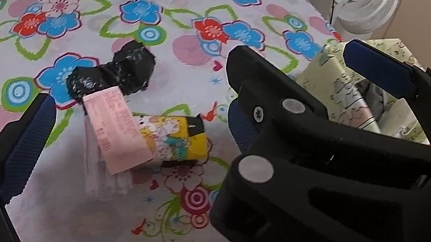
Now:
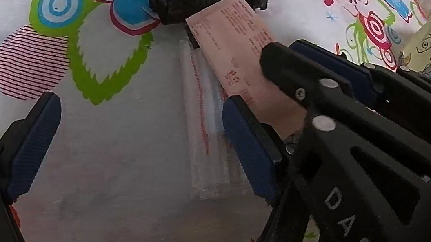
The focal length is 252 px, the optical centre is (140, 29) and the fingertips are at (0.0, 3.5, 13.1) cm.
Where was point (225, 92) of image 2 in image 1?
[97, 140]
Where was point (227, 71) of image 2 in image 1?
[98, 128]
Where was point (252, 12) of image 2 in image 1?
[122, 97]
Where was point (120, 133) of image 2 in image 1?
[50, 166]
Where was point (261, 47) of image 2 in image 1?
[121, 117]
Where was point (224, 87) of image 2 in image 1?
[97, 137]
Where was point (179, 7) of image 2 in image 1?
[84, 93]
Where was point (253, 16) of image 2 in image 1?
[122, 99]
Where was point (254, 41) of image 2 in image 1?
[118, 114]
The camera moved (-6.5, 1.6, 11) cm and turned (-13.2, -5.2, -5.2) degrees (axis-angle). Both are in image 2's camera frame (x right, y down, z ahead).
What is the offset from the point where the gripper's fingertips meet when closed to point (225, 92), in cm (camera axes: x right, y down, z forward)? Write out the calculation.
In image 1: (97, 140)
Lens distortion: too large to triangulate
Depth ≈ 14.5 cm
Right of the camera ≈ 5.2 cm
Down from the camera ≈ 3.9 cm
Offset = (right, down, depth) - fingertips = (5.2, 3.9, 14.5) - (0.0, 3.5, 13.1) = (5.2, 0.4, 1.4) cm
Between the fingers? no
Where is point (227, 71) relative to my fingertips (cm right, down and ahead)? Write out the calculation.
In image 1: (98, 128)
Lens distortion: too large to triangulate
Depth ≈ 12.6 cm
Right of the camera ≈ 4.6 cm
Down from the camera ≈ 2.2 cm
Offset = (right, down, depth) - fingertips = (4.6, 2.2, 12.6) - (0.0, 3.5, 13.1) = (4.6, -1.3, -0.5) cm
Between the fingers? maybe
